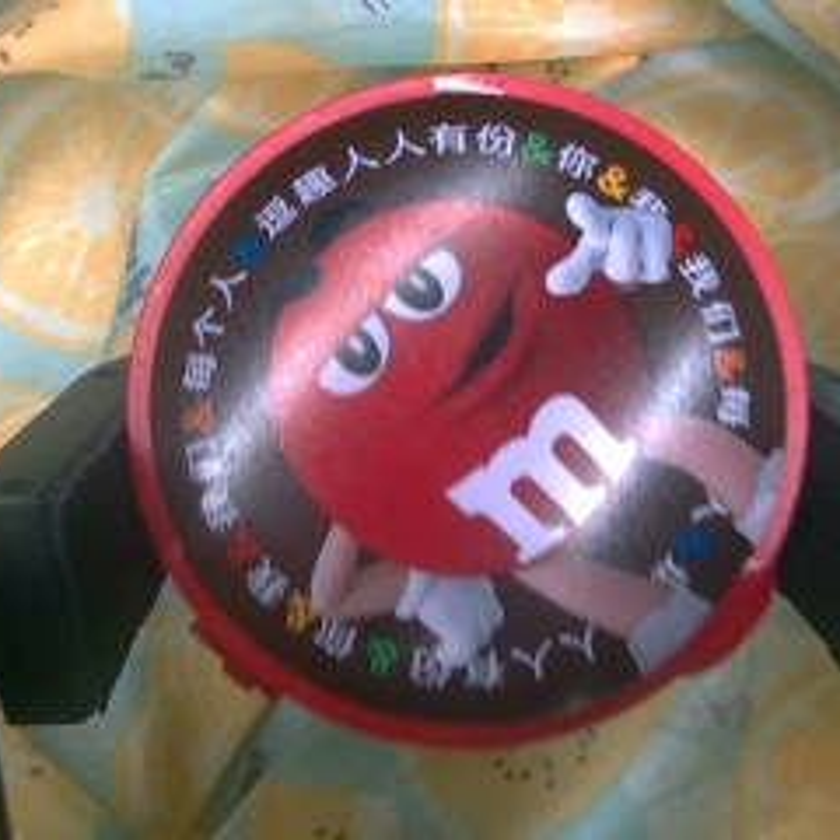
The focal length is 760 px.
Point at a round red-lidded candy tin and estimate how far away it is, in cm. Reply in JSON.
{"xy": [467, 397], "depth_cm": 6.4}
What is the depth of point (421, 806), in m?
0.109
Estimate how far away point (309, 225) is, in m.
0.066
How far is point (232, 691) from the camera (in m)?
0.130
